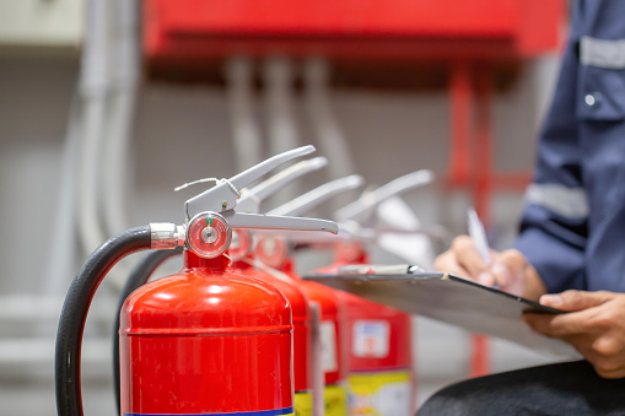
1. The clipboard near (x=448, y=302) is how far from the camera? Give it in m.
1.26
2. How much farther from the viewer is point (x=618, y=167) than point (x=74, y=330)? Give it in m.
0.42
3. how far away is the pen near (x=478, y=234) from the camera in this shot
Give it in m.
1.35
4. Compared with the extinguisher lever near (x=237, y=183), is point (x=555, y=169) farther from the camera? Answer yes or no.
Yes.
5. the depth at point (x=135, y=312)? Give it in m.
1.04
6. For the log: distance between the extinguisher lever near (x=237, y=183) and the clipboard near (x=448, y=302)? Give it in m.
0.28
